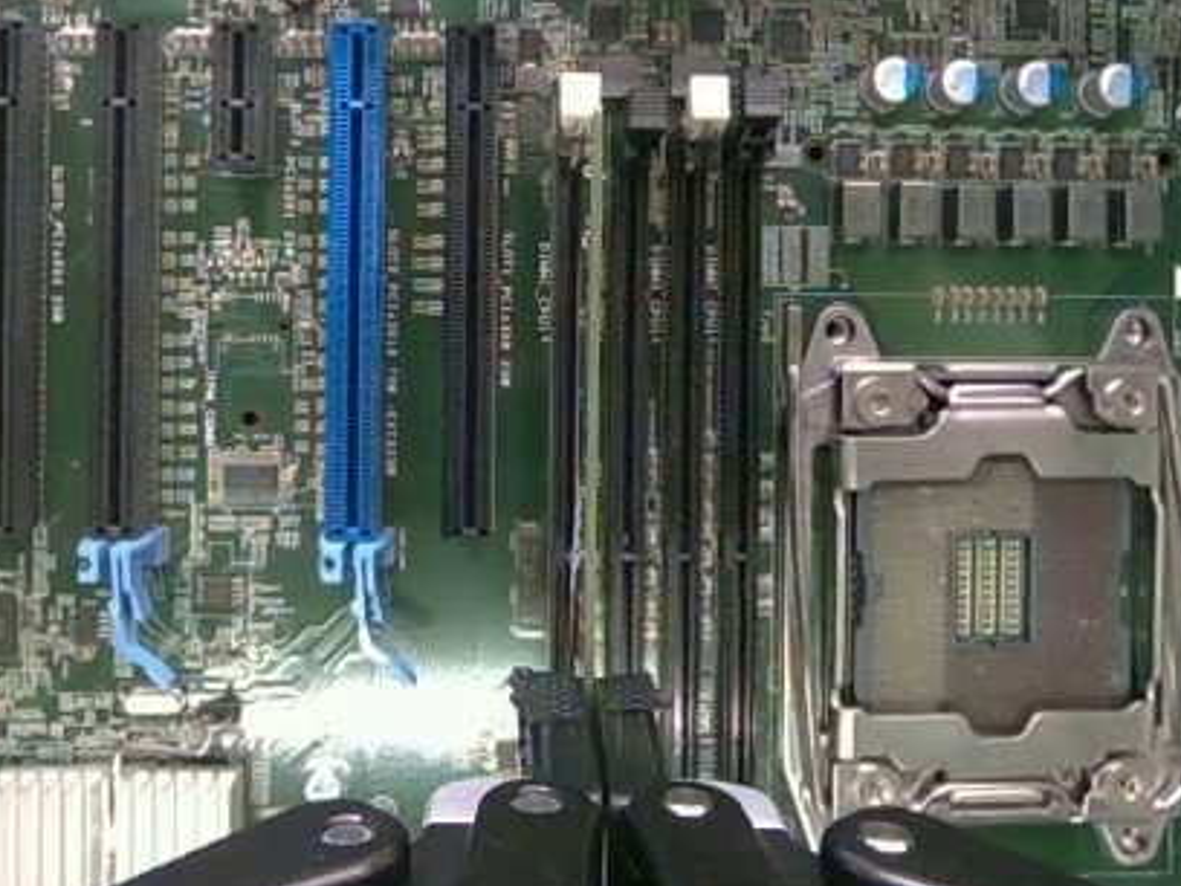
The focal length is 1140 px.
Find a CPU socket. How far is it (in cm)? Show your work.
Pixel: (1000, 647)
Edge pixels: (999, 821), (1008, 363)
Apparent span = √((1008 − 999)² + (821 − 363)²) = 458 px
Real span ≈ 8.3 cm
Depth = focal length × real span ÷ apparent span = 1140 × 8.3 ÷ 458 = 20.7 cm
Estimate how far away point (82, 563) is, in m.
0.193
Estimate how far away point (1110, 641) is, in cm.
20.9
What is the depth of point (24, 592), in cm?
20.5
